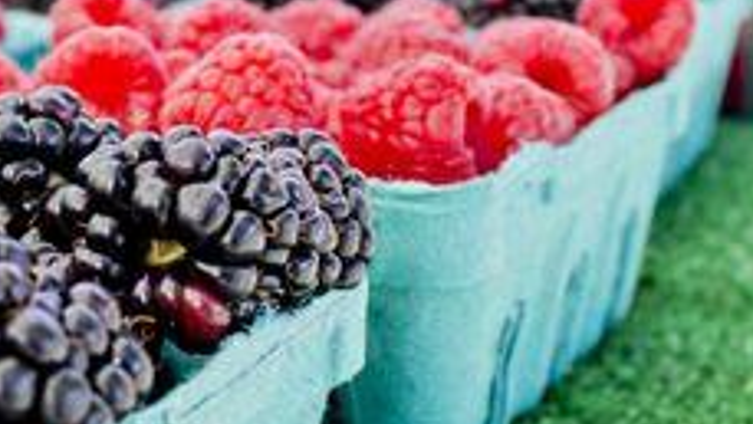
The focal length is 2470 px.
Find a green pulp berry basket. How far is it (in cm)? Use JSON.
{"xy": [514, 274], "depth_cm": 39.7}
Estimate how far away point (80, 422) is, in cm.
29.2
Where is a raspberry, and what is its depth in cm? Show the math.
Position in the image: (409, 123)
Endpoints: (333, 133), (465, 113)
Apparent size = √((465 − 333)² + (133 − 113)²) = 134 px
True size ≈ 2.1 cm
Distance = focal length × true size / apparent size = 2470 × 2.1 / 134 = 38.7 cm
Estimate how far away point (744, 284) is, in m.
0.484
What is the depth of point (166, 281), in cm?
32.3
